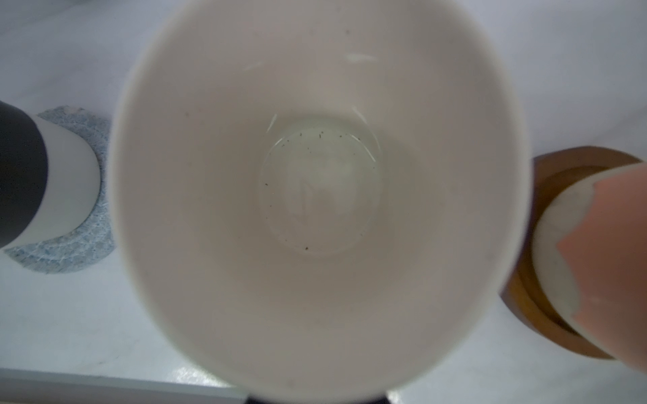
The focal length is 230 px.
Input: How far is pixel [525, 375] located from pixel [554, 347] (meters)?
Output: 0.023 m
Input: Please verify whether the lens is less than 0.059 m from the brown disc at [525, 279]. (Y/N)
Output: N
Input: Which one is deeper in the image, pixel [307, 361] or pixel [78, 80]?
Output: pixel [78, 80]
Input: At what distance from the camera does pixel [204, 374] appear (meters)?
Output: 0.143 m
